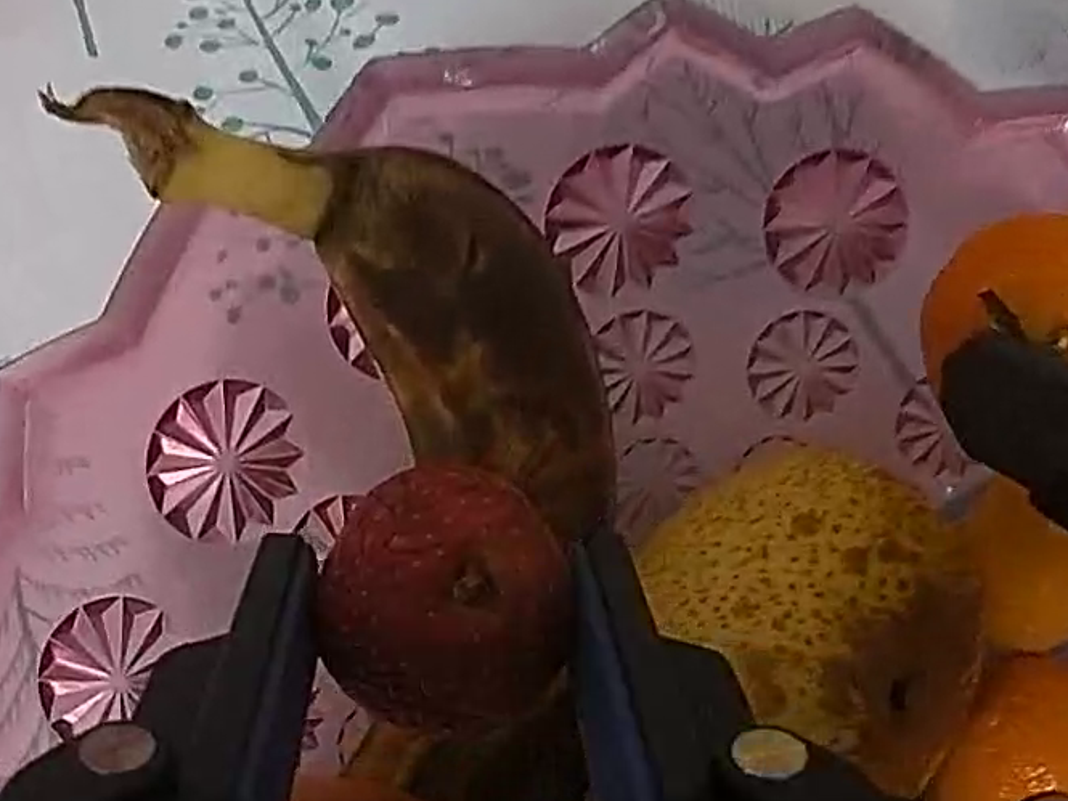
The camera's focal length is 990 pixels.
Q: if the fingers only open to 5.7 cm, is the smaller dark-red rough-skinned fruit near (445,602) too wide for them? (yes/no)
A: No.
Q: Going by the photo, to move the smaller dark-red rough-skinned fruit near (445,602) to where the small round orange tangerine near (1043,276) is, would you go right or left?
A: Right.
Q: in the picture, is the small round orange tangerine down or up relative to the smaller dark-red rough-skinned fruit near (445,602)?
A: Up.
